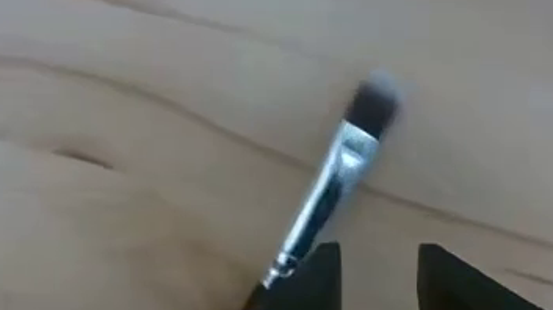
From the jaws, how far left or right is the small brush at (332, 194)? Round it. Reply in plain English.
For the fingers to line up with the small brush at (332, 194), the hand should shift 1 centimetre left.
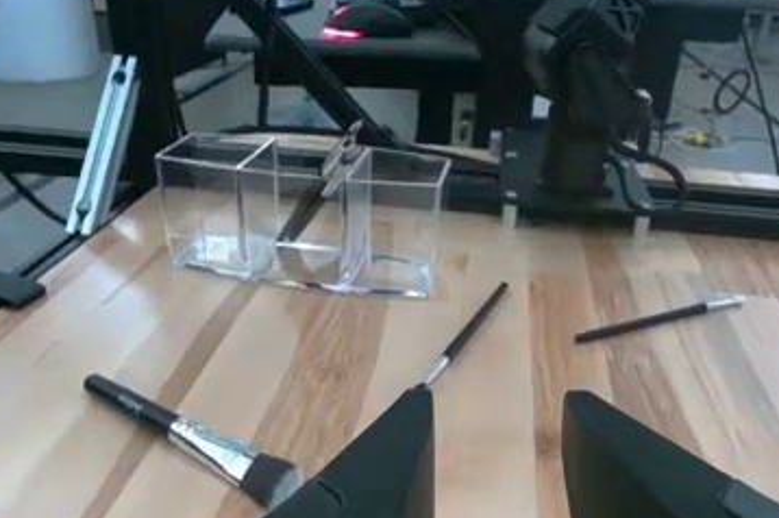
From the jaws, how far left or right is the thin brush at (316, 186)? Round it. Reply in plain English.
For the fingers to line up with the thin brush at (316, 186), the hand should shift 8 centimetres left.
